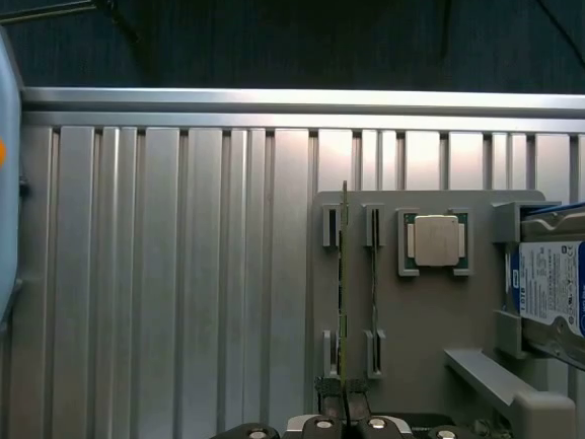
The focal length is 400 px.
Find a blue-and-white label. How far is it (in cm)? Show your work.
Pixel: (551, 273)
Edges: (551, 242), (551, 323)
Apparent size = 323 - 242 = 81 px
Actual size ~ 5.7 cm
Distance from the camera = focal length * actual size / apparent size = 400 * 5.7 / 81 = 28.1 cm
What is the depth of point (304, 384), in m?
0.356
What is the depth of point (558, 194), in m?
0.362
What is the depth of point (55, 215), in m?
0.366
